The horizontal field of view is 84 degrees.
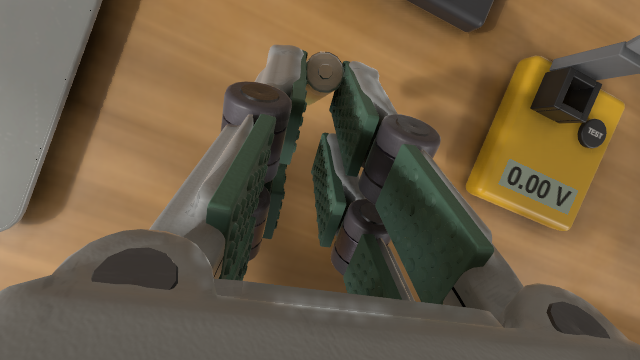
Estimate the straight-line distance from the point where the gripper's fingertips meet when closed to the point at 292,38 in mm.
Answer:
141

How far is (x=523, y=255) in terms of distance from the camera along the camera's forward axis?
0.297m

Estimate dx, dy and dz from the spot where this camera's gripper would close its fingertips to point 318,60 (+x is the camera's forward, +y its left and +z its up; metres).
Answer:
(-0.006, -0.003, 0.026)

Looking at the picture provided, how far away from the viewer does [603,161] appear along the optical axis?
0.981ft

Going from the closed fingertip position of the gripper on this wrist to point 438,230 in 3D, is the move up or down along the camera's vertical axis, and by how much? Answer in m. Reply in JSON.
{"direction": "down", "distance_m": 0.025}

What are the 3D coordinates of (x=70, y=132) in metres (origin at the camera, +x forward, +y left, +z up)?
(0.226, 0.158, 0.030)

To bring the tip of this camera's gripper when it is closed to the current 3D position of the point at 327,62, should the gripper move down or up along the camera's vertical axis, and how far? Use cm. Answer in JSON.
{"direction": "up", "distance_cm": 2.6}

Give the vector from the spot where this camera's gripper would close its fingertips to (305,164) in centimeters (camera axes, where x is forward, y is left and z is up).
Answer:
(12.7, 0.7, -0.4)

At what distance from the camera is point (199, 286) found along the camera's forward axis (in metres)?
0.039

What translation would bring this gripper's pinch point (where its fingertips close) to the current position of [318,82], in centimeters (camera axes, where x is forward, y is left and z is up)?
(-0.5, -0.3, 1.9)

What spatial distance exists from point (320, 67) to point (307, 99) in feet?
0.094

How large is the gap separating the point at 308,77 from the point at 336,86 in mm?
10

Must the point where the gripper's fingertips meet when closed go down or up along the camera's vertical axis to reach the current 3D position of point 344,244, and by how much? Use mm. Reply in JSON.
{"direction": "down", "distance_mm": 35}

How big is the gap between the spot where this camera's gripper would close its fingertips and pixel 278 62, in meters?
0.030

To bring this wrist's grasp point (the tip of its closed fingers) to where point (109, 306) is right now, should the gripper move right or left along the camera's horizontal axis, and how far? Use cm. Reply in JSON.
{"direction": "left", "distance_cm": 1.6}

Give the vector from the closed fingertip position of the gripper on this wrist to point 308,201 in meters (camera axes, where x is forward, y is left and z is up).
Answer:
(0.130, 0.005, -0.031)

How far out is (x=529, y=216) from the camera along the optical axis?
0.890 feet

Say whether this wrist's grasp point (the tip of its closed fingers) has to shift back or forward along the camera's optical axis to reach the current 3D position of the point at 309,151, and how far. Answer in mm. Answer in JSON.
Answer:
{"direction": "forward", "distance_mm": 126}

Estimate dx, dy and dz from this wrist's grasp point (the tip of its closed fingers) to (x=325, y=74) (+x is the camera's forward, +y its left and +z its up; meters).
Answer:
(-0.006, -0.005, 0.021)
